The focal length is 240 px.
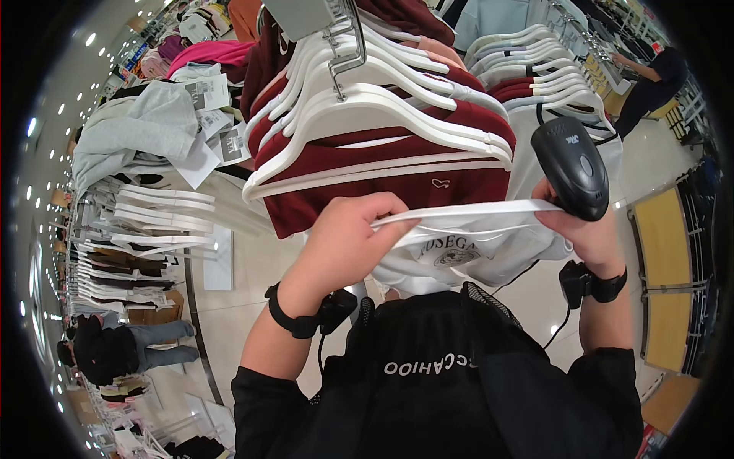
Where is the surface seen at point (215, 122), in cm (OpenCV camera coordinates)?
(-29.6, -21.3, 33.2)

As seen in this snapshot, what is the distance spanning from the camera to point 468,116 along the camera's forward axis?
219 millimetres

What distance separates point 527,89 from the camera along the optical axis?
0.355 metres

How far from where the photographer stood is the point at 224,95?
1.094 ft

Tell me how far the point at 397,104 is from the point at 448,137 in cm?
6.7

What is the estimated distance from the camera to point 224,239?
1542mm

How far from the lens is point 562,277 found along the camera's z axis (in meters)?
0.216

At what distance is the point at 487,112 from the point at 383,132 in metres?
0.136

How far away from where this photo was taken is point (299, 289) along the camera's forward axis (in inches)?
8.81

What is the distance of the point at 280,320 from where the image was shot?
0.236 metres

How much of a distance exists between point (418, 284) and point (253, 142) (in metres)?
0.357

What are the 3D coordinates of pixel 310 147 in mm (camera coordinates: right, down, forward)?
(-87, -124, 307)

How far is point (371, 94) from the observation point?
0.509 ft

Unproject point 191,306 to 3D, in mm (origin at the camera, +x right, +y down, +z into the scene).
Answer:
(-1641, 642, 1590)

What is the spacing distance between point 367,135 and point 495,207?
7.22 inches

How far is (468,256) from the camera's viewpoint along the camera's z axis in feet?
1.275
